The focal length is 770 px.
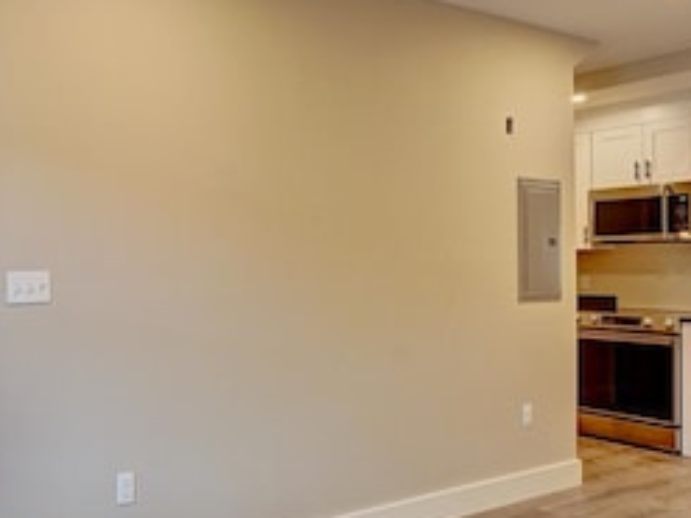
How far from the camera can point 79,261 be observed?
280 cm

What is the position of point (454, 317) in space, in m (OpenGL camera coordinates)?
(0.53, -0.31, -4.30)

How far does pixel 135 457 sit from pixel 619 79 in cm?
443

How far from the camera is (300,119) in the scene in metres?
3.57

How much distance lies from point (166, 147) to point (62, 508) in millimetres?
1474

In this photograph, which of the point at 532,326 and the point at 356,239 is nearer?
the point at 356,239

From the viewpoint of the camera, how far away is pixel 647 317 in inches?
244

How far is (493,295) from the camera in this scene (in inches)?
178

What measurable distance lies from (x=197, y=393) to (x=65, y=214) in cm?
94

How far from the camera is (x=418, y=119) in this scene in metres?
4.12

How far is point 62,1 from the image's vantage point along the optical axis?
2743 mm

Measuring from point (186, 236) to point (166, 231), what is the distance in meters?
0.10

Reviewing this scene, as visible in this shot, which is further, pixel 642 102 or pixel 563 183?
pixel 642 102

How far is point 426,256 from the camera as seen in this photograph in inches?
164

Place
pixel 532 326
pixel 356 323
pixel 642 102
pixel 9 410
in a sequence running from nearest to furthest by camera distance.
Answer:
pixel 9 410
pixel 356 323
pixel 532 326
pixel 642 102

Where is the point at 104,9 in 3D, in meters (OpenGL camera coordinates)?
(-0.94, 0.98, -2.87)

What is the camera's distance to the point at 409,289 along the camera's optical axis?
4066mm

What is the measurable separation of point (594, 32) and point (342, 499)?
310 cm

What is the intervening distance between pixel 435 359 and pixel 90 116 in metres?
2.23

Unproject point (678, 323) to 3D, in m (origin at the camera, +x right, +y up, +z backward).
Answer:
(2.16, -0.43, -5.88)

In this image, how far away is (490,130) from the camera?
14.8 ft

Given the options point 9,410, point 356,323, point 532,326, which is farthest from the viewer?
point 532,326

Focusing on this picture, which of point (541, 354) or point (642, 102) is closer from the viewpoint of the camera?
point (541, 354)
